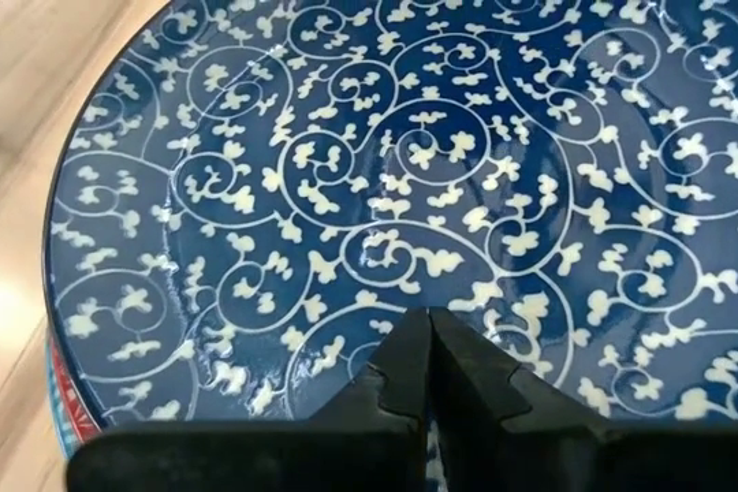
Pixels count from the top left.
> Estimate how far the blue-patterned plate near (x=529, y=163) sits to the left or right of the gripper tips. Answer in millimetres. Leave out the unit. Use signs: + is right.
+29
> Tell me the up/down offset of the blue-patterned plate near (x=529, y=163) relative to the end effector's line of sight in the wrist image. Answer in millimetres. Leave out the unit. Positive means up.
+36
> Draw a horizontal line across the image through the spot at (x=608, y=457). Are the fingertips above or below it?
above
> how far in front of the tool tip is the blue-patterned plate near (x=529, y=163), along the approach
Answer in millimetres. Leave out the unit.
29
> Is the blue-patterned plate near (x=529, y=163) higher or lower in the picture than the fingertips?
higher
